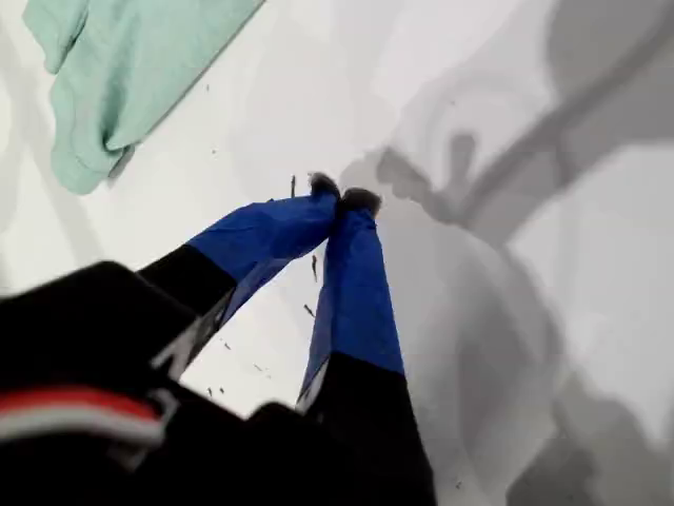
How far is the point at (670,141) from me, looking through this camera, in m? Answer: 0.133 m
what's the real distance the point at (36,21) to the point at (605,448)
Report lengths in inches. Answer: 14.5 in
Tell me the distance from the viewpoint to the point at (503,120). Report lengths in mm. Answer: 157 mm
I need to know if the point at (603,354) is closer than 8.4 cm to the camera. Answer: No
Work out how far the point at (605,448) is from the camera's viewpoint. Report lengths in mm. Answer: 154 mm
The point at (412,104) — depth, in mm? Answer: 175 mm
